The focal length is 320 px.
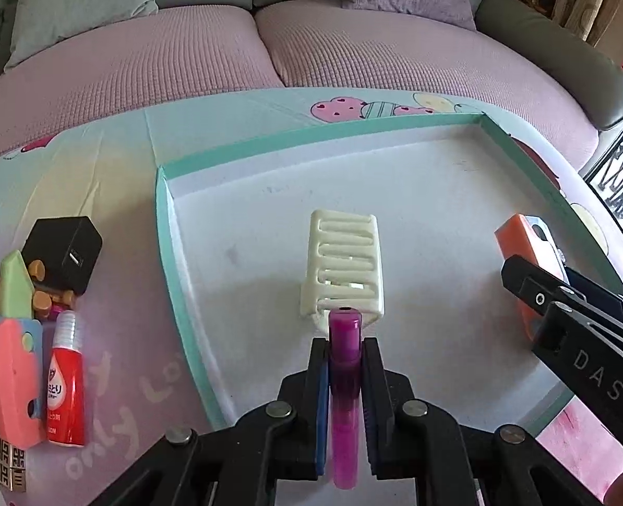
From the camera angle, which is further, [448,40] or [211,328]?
[448,40]

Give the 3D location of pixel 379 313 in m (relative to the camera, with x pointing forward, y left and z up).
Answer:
(0.123, -0.027, -0.024)

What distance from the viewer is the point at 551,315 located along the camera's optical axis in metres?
0.079

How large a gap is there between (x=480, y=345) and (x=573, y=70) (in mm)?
886

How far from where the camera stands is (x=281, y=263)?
0.184 meters

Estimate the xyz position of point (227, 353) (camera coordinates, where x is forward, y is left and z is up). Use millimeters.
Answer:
(153, 43, -50)

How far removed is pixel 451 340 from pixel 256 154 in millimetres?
169

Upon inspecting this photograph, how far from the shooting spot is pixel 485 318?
175 millimetres

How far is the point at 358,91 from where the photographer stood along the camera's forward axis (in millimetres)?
319

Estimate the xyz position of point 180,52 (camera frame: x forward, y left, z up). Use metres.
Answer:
(0.368, 0.194, 0.288)

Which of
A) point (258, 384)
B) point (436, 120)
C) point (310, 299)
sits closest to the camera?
point (310, 299)

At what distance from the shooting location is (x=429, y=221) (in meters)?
0.212

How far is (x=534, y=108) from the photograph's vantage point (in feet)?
1.480

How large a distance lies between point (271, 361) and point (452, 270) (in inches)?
4.91

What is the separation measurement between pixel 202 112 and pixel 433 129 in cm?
21.1

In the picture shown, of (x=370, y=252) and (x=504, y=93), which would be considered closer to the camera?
(x=370, y=252)

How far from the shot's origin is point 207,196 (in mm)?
205

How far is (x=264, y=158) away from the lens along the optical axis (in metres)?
0.212

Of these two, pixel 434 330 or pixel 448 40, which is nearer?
pixel 434 330

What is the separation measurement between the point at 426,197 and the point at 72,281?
246 mm

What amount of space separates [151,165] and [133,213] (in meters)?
0.048

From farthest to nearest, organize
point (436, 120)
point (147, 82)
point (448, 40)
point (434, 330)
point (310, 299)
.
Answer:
point (448, 40) → point (147, 82) → point (436, 120) → point (434, 330) → point (310, 299)

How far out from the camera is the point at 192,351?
0.418 ft
